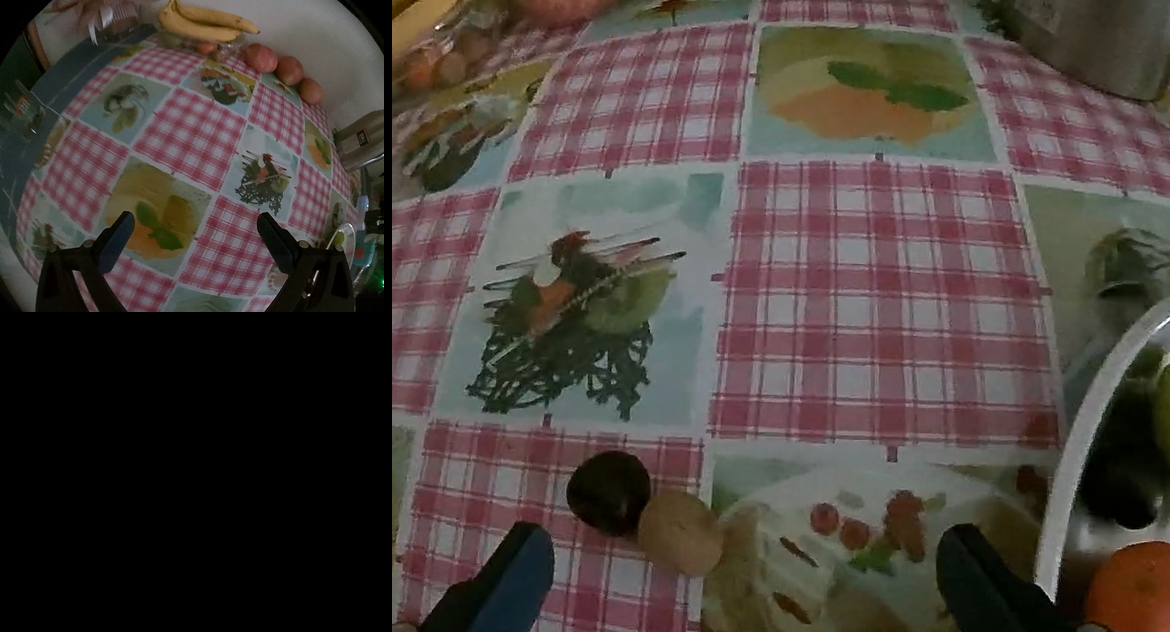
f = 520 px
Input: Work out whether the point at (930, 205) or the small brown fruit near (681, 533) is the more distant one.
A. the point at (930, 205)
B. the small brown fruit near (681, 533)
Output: A.
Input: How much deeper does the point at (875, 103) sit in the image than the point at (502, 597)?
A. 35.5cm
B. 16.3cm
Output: B.
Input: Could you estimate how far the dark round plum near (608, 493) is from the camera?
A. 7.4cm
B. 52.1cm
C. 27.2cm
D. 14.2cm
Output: D.
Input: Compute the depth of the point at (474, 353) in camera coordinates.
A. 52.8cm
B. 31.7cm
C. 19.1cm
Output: C.
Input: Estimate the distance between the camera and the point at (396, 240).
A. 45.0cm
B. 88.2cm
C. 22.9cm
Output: C.
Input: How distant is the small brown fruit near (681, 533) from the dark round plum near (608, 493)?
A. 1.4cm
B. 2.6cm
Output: B.
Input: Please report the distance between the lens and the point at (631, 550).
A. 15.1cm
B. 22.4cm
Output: A.
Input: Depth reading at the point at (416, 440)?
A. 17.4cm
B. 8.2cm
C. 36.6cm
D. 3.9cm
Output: A.
